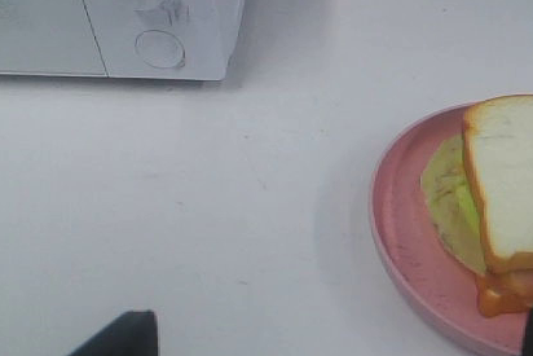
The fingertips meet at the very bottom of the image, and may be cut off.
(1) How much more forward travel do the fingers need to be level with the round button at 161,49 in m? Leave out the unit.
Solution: 0.400
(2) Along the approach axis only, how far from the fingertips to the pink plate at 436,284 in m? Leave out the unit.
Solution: 0.257
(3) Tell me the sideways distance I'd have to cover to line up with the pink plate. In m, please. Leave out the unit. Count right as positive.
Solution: 0.067
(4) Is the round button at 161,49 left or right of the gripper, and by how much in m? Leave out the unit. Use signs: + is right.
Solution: -0.128
